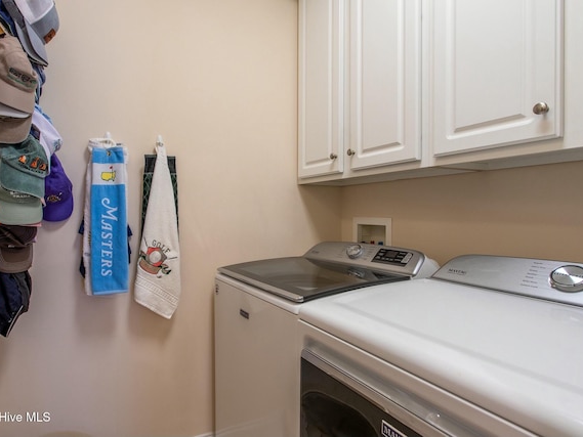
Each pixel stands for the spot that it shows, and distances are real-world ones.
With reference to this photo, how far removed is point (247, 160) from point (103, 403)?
129 centimetres

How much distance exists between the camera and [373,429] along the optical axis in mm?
646

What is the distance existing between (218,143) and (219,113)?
0.50ft

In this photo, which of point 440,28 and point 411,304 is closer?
point 411,304

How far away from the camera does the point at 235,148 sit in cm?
159

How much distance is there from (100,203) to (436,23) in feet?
4.54

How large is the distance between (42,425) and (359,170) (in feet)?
5.52

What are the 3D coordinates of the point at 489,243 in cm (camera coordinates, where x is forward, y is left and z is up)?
(122, -76, -9)

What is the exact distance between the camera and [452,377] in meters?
0.51

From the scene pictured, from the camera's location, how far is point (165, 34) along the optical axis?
55.7 inches

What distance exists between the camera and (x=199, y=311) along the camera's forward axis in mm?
1514

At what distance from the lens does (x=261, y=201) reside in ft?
5.45

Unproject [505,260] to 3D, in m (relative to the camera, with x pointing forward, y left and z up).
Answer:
(1.03, -0.70, -0.14)

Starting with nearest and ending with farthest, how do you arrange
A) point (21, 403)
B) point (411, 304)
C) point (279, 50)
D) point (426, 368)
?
1. point (426, 368)
2. point (411, 304)
3. point (21, 403)
4. point (279, 50)

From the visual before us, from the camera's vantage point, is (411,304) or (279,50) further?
(279,50)

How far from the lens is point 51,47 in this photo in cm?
123

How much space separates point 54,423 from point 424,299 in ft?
5.02

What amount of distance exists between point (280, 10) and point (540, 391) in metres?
1.88

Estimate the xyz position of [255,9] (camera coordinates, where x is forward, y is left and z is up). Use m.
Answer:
(1.61, 0.19, 1.08)

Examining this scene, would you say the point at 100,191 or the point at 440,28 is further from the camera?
the point at 100,191

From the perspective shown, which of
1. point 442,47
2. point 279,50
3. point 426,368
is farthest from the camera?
point 279,50

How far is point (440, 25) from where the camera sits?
1019 millimetres

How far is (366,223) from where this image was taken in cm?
174
